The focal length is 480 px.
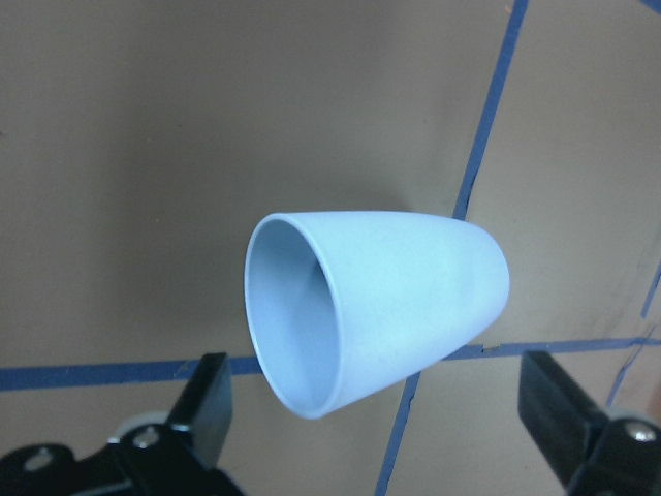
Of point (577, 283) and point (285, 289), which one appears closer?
point (285, 289)

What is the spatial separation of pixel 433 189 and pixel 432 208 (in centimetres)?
1.0

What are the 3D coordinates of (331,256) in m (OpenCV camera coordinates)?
(-0.003, 0.003, 0.162)

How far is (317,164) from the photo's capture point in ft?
0.735

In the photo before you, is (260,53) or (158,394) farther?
(158,394)

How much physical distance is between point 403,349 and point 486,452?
0.236 meters

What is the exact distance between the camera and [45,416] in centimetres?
19.9

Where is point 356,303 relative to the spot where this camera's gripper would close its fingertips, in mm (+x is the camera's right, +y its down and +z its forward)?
(-5, -20, 3)

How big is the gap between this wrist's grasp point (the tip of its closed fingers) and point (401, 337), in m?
0.021

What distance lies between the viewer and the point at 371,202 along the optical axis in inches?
9.63

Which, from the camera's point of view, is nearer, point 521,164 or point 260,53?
point 260,53

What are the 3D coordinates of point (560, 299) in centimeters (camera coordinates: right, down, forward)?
(16.0, 3.8, 34.9)

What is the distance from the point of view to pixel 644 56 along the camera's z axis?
0.312m

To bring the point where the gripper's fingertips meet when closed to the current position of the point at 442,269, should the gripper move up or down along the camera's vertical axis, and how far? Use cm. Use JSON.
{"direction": "up", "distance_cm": 3.0}

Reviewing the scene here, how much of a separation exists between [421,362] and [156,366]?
11.7 cm

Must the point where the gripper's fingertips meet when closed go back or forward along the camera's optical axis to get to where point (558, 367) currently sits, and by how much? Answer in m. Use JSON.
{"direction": "back", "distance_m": 0.028}

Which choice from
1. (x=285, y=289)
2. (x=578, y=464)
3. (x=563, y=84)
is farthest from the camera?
(x=563, y=84)

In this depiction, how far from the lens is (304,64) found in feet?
0.679

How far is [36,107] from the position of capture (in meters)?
0.166

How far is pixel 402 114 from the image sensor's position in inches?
9.37

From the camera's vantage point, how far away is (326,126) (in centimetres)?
22.1

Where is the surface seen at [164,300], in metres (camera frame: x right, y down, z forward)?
(-0.075, 0.023, 0.209)

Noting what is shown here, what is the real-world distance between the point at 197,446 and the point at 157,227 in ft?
0.360

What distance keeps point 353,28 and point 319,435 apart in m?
0.215

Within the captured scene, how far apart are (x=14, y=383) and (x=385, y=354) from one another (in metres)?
0.146

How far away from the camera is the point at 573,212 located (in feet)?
1.067

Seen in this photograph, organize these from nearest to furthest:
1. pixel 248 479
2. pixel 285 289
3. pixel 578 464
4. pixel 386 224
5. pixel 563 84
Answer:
pixel 578 464
pixel 386 224
pixel 285 289
pixel 248 479
pixel 563 84
